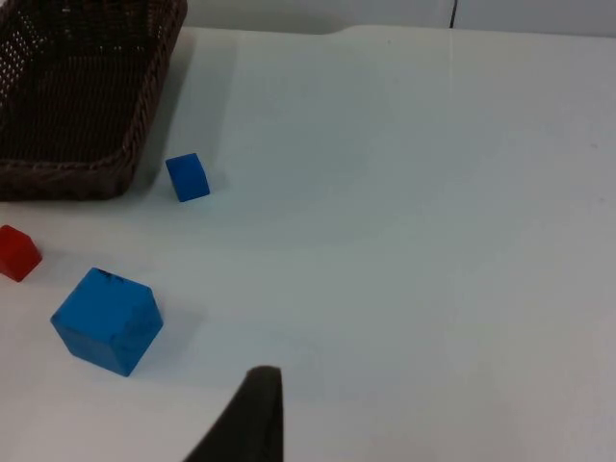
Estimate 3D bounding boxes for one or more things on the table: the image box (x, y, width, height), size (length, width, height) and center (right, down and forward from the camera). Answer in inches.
1. small blue cube: [51, 269, 112, 107], [2.0, 2.0, 1.9], [-5.5, 2.7, 16.5] in
2. small blue cube: [166, 154, 44, 48], [1.2, 1.0, 1.2], [-4.3, -1.8, 20.9] in

